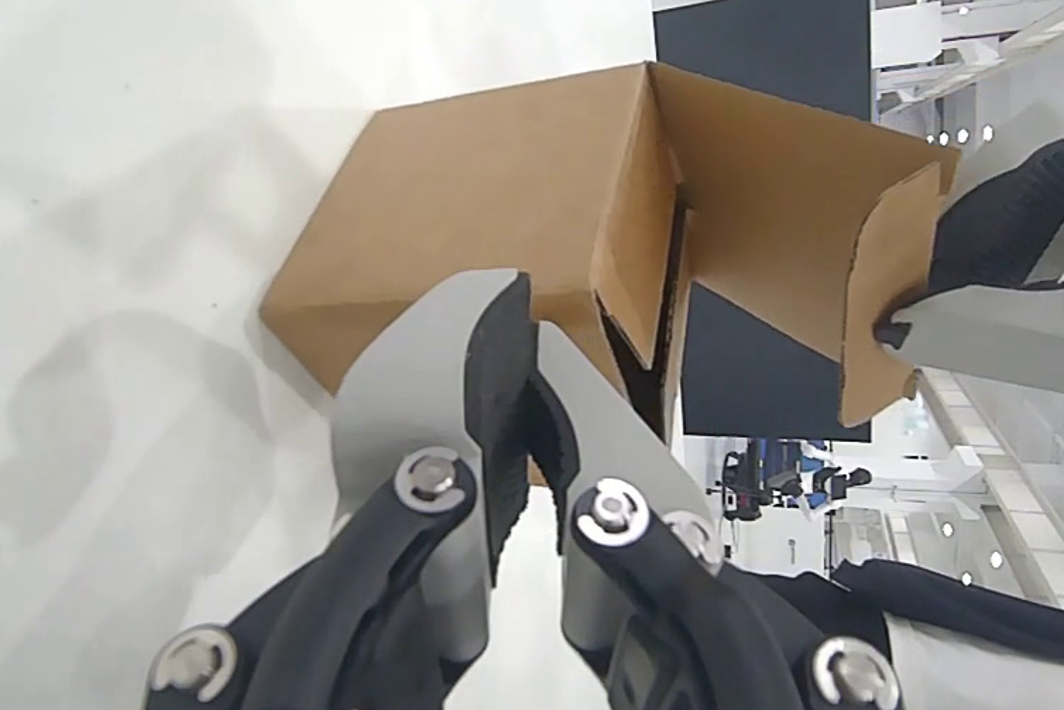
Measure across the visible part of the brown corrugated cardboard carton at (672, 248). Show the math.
True span: about 14.7 cm
Edges: (319, 205), (924, 280)
Span in the image = sqrt((924 - 319)^2 + (280 - 205)^2) = 610 px
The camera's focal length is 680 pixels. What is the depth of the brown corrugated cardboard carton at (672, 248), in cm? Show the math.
Distance from the camera = focal length * true span / span in the image = 680 * 14.7 / 610 = 16.4 cm
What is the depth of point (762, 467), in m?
5.749
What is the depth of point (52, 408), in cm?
11.5
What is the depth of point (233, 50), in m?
0.156
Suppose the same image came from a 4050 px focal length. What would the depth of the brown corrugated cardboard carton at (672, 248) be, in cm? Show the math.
Distance from the camera = focal length * true span / span in the image = 4050 * 14.7 / 610 = 97.6 cm
